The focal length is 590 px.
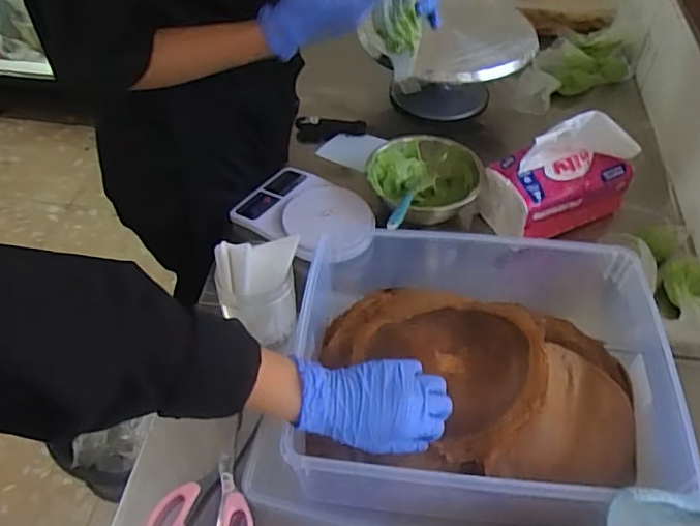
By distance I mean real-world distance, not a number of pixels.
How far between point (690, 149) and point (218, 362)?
830 mm

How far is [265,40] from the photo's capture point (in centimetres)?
59.2

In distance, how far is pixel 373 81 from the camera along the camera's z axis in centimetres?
111.7

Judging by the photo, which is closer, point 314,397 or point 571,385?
point 314,397

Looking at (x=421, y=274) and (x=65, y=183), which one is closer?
(x=421, y=274)

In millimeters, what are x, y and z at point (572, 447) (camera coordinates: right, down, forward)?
(218, 181, 579)

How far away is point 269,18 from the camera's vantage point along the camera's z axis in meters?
0.58

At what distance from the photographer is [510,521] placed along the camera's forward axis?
58.1cm

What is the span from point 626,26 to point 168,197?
892 millimetres

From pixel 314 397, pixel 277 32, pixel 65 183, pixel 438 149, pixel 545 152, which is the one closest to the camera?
pixel 314 397

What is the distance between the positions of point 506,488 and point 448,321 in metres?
0.18

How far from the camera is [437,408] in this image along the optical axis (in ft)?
1.68

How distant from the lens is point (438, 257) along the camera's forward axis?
86.1 centimetres

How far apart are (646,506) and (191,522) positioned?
0.42m

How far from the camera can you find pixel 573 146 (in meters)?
0.81

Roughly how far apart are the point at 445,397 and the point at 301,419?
12.9 centimetres

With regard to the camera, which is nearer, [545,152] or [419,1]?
[419,1]

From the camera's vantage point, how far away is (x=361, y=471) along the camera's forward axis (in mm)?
495

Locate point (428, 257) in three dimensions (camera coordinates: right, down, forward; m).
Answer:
(0.115, -0.008, 0.864)

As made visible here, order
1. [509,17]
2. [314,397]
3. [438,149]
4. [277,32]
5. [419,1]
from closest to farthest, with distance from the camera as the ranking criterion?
1. [314,397]
2. [277,32]
3. [419,1]
4. [438,149]
5. [509,17]

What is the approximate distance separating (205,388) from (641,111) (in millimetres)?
997

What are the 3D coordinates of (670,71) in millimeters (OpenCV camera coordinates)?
(557, -332, 1025)

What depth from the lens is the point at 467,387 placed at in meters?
0.55
